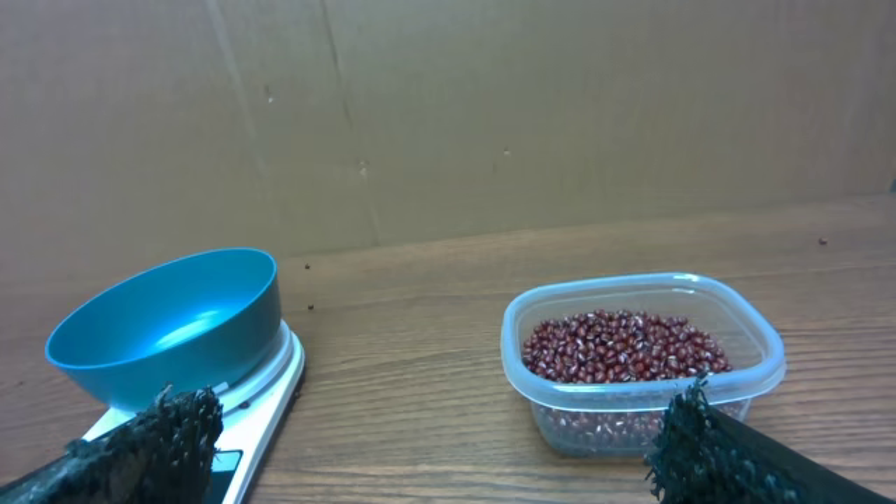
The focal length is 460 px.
<question>How far do the fingertips need to slide left or right to match up with the blue bowl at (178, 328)?</question>
<answer>0.252 metres to the left</answer>
<question>Is the scale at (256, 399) found on the right side of the jaws from the camera's view? Return a boolean.</question>
<answer>False</answer>
<question>Is the blue bowl beyond where the jaws end up after a 0.1 metres advance along their pointing direction? Return a boolean.</question>
<answer>True</answer>
<question>Along the direction of approach, how far does the scale lie ahead of the tips?</question>
<answer>About 0.201 metres</answer>
